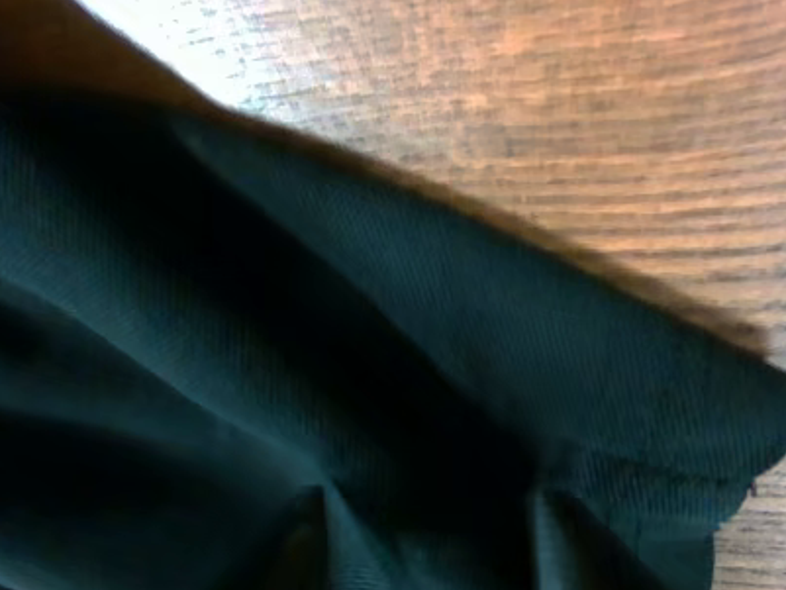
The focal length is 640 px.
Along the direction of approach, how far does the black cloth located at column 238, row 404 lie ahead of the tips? About 1.6 centimeters.
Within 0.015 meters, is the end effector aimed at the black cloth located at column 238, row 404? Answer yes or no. No.
